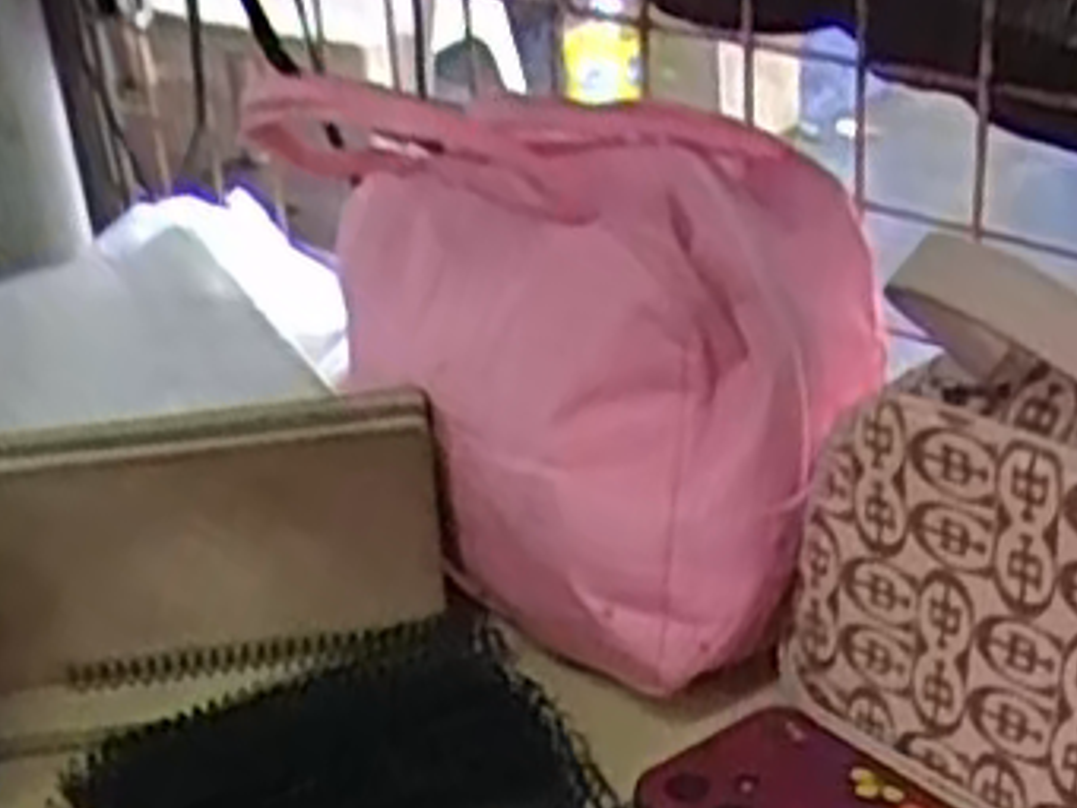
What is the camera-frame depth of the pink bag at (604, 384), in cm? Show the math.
Edges: (260, 80), (762, 647)
True size across the line of sight ≈ 30.2 cm
Size in the image = √((762 - 260)² + (647 - 80)²) = 757 px
Focal length ≈ 1780 px
Distance from the camera = focal length · true size / size in the image = 1780 · 30.2 / 757 = 71.0 cm
